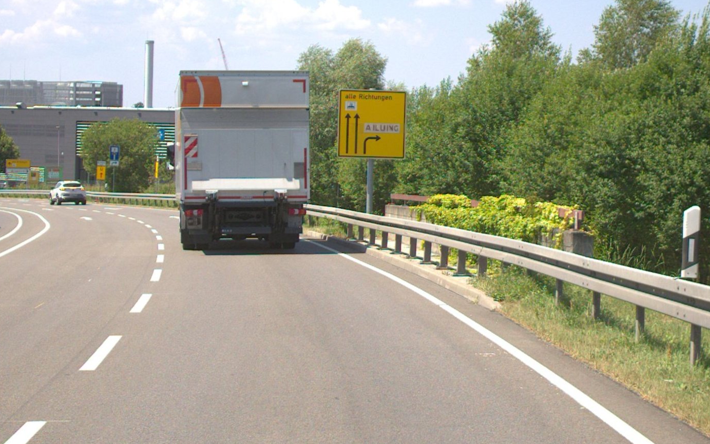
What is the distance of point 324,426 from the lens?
1069 centimetres

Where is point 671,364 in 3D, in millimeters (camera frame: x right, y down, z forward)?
(2481, 1109, 13809)

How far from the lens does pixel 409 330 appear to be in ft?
56.4

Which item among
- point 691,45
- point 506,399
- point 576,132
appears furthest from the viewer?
point 576,132

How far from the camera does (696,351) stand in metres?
13.9

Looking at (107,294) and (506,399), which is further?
(107,294)

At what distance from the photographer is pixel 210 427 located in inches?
416

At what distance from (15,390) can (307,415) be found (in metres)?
2.30

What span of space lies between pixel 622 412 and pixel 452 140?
5650cm

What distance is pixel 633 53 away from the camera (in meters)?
59.6

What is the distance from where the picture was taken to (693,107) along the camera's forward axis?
46.7 metres

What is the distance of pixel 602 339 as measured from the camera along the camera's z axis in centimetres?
1577

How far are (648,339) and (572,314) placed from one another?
2845mm

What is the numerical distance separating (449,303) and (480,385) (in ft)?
25.9

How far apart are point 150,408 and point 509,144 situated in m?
53.4

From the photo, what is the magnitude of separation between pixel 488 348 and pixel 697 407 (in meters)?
4.38

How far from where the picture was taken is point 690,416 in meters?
11.2

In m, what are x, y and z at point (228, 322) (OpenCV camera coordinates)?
(-1.30, 1.02, 18.10)

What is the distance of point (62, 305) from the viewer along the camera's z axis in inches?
795

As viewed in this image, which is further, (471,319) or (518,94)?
(518,94)

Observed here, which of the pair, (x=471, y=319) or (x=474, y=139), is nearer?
(x=471, y=319)

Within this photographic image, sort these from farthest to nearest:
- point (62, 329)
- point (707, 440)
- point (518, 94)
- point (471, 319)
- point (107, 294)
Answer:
point (518, 94) → point (107, 294) → point (471, 319) → point (62, 329) → point (707, 440)

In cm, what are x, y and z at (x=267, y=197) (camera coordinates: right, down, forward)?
(-169, -48, 3391)
